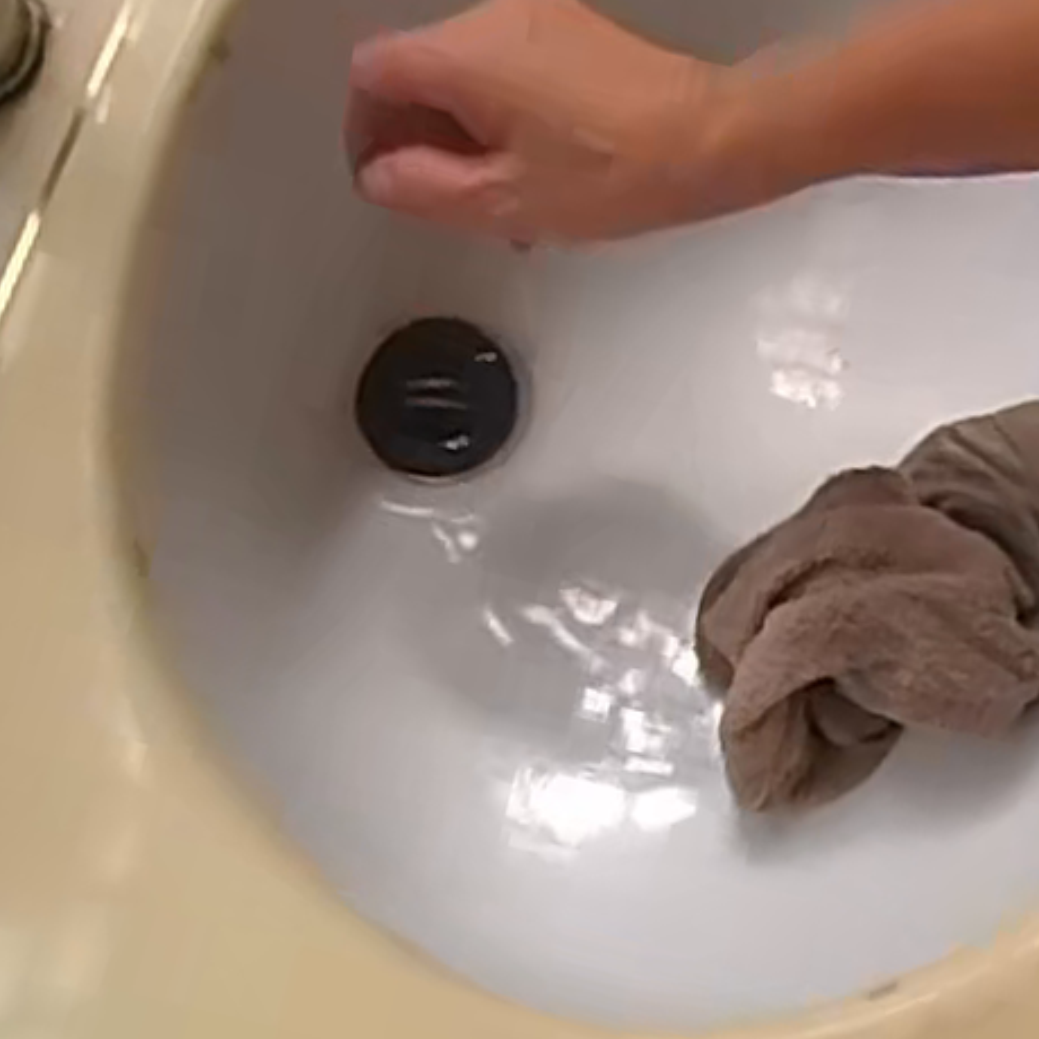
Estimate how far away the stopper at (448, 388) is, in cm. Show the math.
Edges: (354, 399), (522, 399)
Real size ≈ 6.5 cm
Size in pixels = 522 - 354 = 168 px
Focal length ≈ 1550 px
Depth = focal length × real size / size in pixels = 1550 × 6.5 / 168 = 60.0 cm
